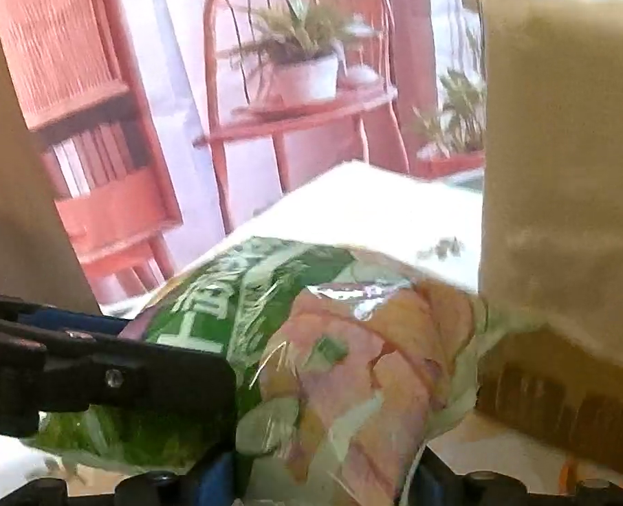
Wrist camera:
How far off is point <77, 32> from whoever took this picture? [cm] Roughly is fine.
Around 75 cm.
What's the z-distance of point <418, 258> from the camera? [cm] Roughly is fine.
Around 42 cm.
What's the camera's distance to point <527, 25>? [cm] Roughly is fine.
Around 15 cm.
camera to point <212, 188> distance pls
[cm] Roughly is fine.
Around 99 cm.
